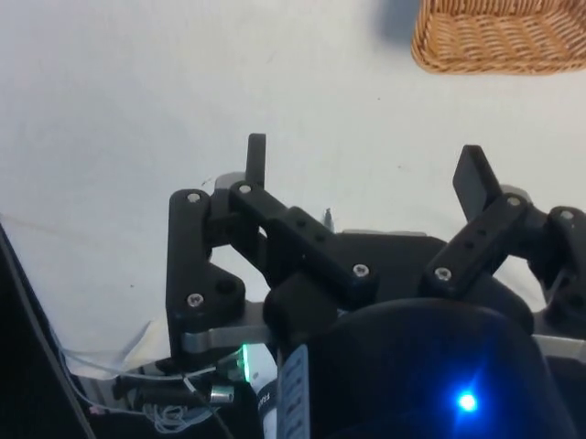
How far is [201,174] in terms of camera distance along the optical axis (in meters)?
0.622

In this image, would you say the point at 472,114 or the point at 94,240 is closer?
the point at 472,114

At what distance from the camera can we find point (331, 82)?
21.80 inches

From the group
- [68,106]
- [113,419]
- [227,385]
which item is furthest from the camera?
[113,419]

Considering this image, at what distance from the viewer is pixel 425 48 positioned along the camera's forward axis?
0.461 meters

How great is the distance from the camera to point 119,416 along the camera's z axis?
1.012 metres

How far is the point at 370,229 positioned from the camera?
2.370 feet

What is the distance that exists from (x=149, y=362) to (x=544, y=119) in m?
0.657

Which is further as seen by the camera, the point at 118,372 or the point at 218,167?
the point at 118,372

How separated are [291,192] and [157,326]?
0.316 m

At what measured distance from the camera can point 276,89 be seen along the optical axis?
551mm

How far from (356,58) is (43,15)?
0.278 m

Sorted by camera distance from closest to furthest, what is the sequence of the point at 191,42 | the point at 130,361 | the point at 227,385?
1. the point at 191,42
2. the point at 130,361
3. the point at 227,385

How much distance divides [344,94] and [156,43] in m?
0.188

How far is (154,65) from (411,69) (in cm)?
24.8

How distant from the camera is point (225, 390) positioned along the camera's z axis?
935 mm

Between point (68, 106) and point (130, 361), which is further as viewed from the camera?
point (130, 361)

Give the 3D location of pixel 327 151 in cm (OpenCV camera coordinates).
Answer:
(3.6, -8.7, 61.9)

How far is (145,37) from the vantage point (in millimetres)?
495

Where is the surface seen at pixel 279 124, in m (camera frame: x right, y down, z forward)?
(-0.016, -0.110, 0.584)

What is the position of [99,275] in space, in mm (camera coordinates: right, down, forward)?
(-255, 61, 729)

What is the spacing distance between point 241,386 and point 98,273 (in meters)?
0.341

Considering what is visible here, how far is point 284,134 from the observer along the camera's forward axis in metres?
0.595
